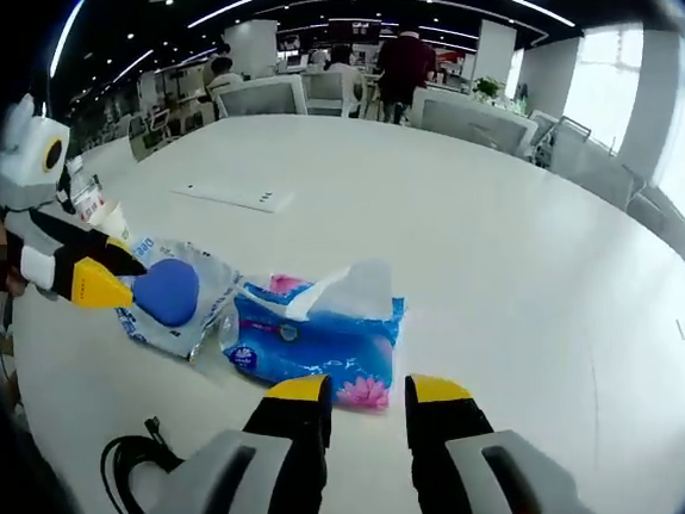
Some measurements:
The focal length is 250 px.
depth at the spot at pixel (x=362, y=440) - 5 inches
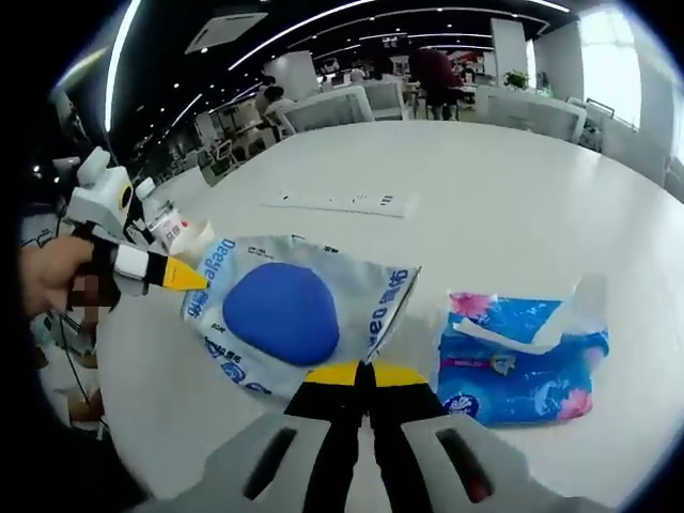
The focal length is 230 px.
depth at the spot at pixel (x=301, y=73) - 113 inches
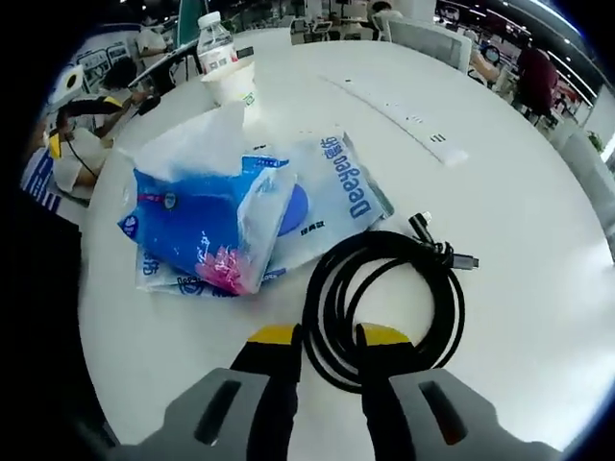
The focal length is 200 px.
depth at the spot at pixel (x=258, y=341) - 4 inches
